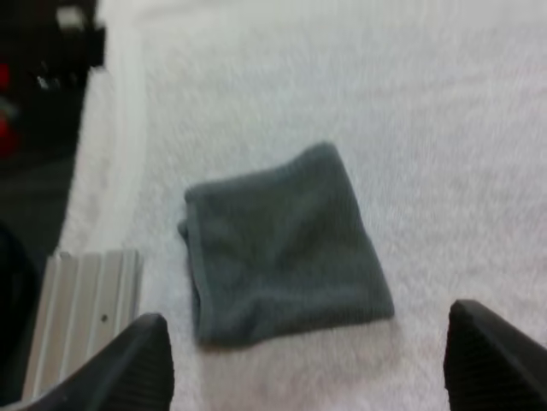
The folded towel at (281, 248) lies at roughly 16 inches from the camera.
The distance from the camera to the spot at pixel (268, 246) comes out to 16 inches.
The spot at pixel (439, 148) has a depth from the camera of 18 inches.
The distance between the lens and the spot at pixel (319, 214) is 16 inches.
